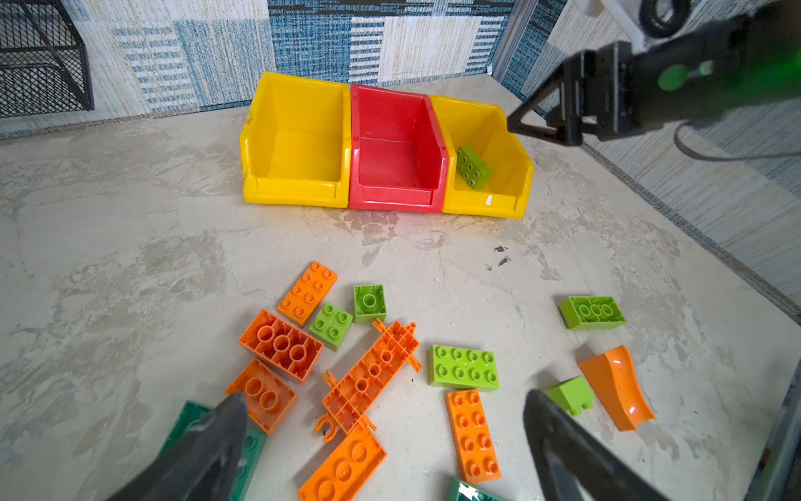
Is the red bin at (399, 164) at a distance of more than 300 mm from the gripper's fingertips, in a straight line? yes
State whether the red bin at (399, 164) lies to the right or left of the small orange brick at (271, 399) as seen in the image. right
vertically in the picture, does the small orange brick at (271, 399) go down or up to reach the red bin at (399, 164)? up
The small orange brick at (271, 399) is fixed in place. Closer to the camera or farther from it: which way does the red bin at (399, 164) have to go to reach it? closer
